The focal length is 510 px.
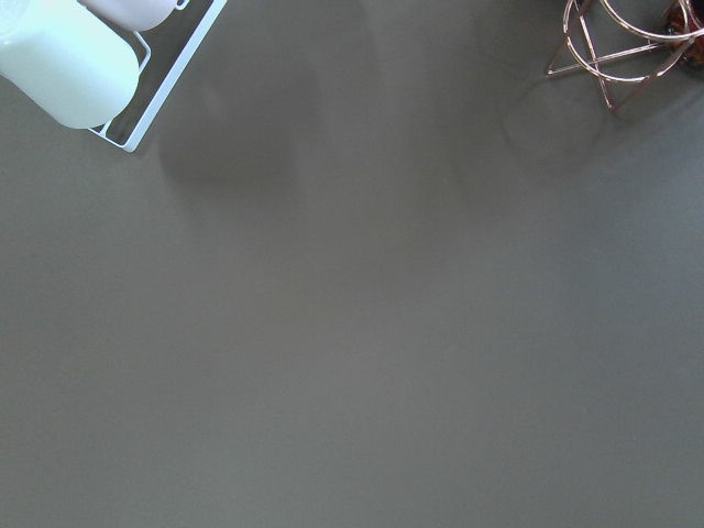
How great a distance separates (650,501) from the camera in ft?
1.27

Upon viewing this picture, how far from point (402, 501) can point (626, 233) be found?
27.5 cm

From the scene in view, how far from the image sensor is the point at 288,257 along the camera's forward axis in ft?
1.40

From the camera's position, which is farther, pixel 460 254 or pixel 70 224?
pixel 70 224

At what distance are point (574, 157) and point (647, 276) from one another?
0.11m

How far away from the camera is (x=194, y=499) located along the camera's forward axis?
41.6cm

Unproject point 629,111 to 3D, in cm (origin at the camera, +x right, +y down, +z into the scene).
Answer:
(22.4, -12.6, 41.3)

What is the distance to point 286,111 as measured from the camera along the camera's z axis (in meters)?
0.44

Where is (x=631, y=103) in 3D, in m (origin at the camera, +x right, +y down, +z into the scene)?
(0.226, -0.132, 0.414)

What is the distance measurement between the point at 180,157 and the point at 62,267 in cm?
14.0

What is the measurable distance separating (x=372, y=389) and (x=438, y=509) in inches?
4.12

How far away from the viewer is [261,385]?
1.376ft

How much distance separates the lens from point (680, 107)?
0.41 m

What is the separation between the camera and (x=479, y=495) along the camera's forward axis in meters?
0.40

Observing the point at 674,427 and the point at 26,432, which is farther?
the point at 26,432

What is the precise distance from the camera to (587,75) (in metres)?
0.42

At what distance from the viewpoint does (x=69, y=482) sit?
425mm

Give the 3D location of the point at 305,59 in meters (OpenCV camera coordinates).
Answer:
(-0.041, -0.178, 0.441)

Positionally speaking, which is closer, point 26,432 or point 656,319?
point 656,319

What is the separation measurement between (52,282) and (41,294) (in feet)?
0.05

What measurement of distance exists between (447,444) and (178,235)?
28.0 centimetres
